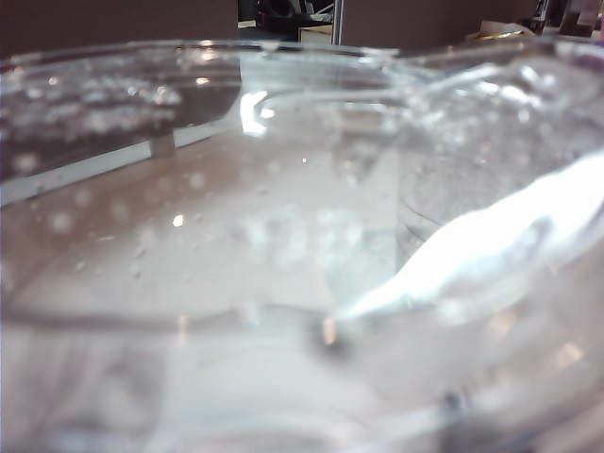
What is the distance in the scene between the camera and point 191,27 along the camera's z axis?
15.29 inches

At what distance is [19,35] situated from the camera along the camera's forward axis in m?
0.282

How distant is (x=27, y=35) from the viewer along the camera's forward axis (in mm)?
287

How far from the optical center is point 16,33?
11.05 inches

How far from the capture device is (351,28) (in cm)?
61.5

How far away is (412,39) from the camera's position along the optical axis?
751mm

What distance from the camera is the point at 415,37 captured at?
0.758m

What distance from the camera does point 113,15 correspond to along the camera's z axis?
32.8 centimetres
